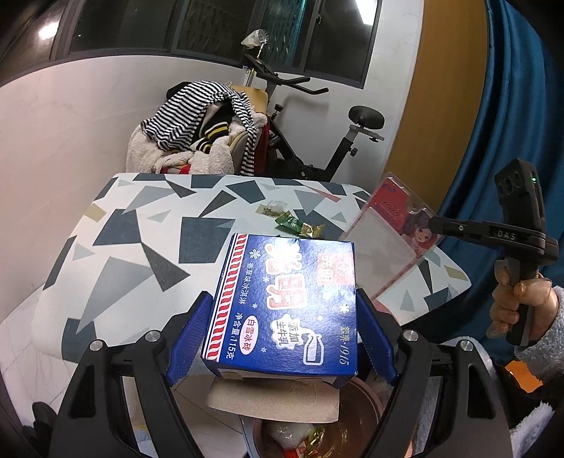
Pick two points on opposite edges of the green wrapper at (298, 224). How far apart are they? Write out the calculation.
True span ≈ 9.9 cm
Endpoints: (279, 216), (320, 233)
Span in the image = √((320 - 279)² + (233 - 216)²) = 44 px
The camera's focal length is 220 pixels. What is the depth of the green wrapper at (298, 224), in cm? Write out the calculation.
Depth = focal length × true span / span in the image = 220 × 9.9 / 44 = 49.5 cm
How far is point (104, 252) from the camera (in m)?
0.30
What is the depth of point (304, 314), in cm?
10.2
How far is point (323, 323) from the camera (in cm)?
9.8
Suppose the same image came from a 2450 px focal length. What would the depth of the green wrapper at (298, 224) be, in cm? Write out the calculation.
Depth = focal length × true span / span in the image = 2450 × 9.9 / 44 = 551.2 cm
